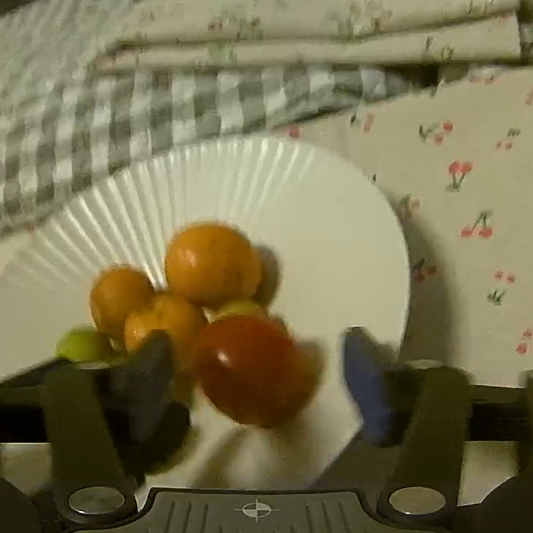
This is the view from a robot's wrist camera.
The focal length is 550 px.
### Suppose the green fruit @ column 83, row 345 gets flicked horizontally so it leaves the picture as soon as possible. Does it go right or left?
left

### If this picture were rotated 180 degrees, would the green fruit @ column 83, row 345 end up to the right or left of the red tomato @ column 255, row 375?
right

